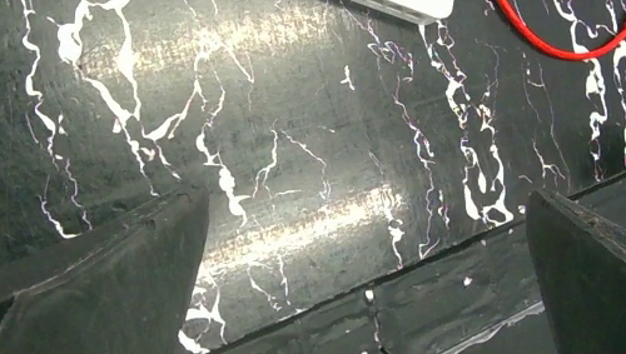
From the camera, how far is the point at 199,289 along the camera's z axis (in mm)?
320

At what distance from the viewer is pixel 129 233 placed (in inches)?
4.34

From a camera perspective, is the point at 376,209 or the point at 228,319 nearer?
the point at 228,319

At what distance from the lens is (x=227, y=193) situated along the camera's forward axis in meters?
0.325

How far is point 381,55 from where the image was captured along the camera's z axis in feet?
1.168

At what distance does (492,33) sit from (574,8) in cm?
9.0

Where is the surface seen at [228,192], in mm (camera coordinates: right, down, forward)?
(-48, 8, 324)

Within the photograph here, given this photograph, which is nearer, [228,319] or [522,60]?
[228,319]

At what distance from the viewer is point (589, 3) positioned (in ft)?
1.381

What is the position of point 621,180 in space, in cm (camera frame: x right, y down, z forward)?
(26.5, 0.4, 43.8)

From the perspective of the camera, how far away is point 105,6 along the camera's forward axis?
0.300 meters

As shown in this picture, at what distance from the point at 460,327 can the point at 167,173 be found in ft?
0.741

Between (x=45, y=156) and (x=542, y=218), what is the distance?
25.2 cm

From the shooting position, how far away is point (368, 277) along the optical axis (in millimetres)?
356

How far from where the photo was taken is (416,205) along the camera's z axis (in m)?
0.367

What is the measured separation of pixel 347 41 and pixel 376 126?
5.9 centimetres

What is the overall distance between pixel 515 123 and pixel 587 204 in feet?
0.335

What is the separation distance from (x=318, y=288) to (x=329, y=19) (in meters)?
0.170

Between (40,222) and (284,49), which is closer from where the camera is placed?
(40,222)

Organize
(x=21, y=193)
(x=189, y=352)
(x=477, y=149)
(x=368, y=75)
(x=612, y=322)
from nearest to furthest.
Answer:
(x=612, y=322)
(x=21, y=193)
(x=189, y=352)
(x=368, y=75)
(x=477, y=149)

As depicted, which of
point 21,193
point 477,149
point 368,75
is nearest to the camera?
point 21,193

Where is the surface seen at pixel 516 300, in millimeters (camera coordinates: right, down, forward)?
(154, 93, 401)

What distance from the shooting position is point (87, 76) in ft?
0.977
